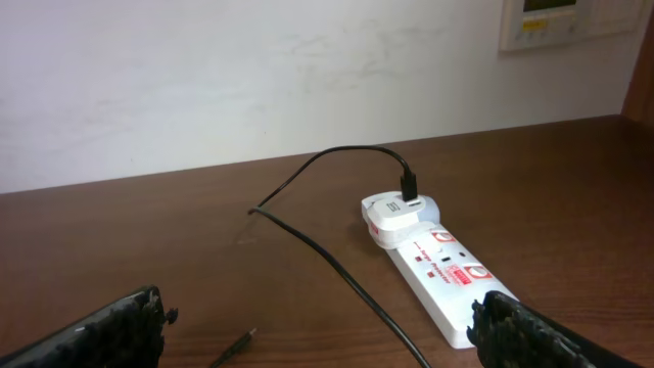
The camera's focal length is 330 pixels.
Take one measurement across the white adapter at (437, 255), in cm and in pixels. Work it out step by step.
Actual span ≈ 6.6 cm
Edge pixels: (407, 282), (456, 240)
Span in the image = √((456 − 407)² + (282 − 240)²) = 65 px
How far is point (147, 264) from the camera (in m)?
0.401
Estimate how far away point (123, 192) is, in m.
0.586
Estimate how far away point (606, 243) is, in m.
0.329
